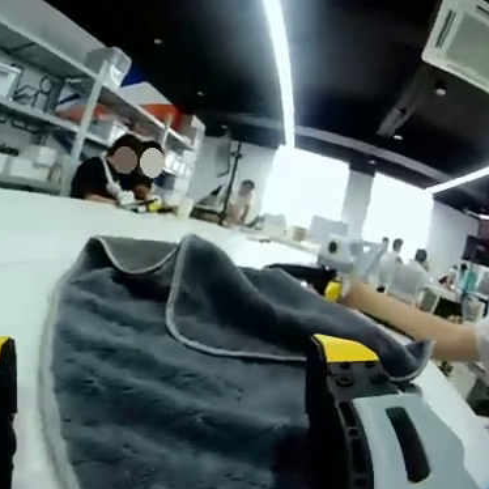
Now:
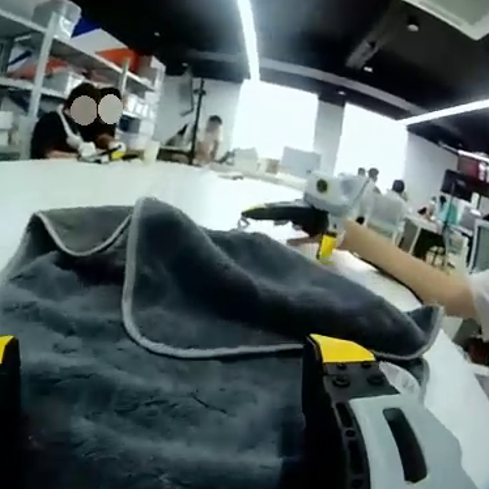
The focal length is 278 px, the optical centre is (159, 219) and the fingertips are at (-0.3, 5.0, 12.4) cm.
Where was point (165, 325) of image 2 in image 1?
[199, 329]
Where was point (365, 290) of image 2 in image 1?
[364, 320]
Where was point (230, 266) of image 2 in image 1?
[254, 291]
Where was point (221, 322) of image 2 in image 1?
[244, 334]
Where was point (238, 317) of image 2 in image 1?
[258, 334]
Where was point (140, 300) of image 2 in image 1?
[181, 309]
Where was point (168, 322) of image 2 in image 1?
[202, 327]
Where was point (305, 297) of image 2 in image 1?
[313, 321]
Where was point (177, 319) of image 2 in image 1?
[209, 327]
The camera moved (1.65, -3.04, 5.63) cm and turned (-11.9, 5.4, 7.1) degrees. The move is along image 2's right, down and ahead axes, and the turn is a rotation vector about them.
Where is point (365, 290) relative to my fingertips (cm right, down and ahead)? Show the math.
Same point in image 1: (364, 320)
Lens distortion: too large to triangulate
Depth ≈ 17.8 cm
Right of the camera ≈ 17.1 cm
Down from the camera ≈ 5.9 cm
From the fingertips = (right, down, depth) − fingertips = (17.1, 5.9, 17.8) − (-0.3, 5.0, 12.4) = (17.4, 0.9, 5.4) cm
Between the fingers? no
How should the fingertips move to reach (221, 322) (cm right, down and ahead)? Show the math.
Same point in image 1: (244, 334)
Lens distortion: too large to triangulate
Depth ≈ 19.5 cm
Right of the camera ≈ 4.6 cm
Down from the camera ≈ 7.7 cm
From the fingertips = (right, down, depth) − fingertips = (4.6, 7.7, 19.5) − (-0.3, 5.0, 12.4) = (4.9, 2.7, 7.1) cm
Between the fingers? no
